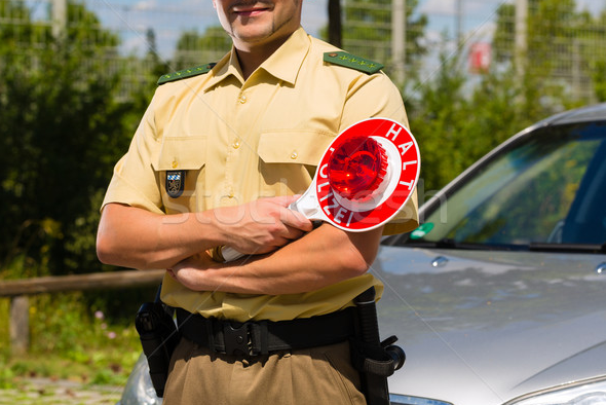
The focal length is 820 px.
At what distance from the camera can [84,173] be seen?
7.09 meters

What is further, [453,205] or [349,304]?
[453,205]

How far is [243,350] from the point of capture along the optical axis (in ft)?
6.07

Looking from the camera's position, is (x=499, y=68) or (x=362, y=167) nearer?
(x=362, y=167)

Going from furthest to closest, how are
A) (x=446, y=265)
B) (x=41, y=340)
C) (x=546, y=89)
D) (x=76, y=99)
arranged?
(x=546, y=89), (x=76, y=99), (x=41, y=340), (x=446, y=265)

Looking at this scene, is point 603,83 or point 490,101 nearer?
point 490,101

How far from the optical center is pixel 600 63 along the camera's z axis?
1030cm

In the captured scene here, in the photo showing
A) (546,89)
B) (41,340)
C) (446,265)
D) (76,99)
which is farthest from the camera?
(546,89)

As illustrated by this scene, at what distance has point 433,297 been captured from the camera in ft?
8.16

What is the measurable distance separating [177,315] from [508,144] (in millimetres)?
2035

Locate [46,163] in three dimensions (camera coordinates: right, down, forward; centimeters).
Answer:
(-218, -33, 698)

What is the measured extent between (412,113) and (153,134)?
6176 mm

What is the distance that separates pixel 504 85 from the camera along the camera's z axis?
327 inches

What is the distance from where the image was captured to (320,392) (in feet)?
5.99

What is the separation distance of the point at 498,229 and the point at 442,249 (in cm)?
34

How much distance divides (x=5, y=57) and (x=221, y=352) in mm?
6272

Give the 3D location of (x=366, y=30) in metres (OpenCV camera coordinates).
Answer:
(0.75, -2.05, 9.76)

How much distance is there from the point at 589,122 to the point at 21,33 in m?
6.28

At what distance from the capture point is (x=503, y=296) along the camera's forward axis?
7.98ft

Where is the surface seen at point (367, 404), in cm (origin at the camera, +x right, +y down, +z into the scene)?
(15, 46, 188)

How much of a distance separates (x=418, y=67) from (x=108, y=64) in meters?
3.23

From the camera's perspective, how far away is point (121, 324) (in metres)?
7.14

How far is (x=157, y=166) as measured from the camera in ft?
6.58
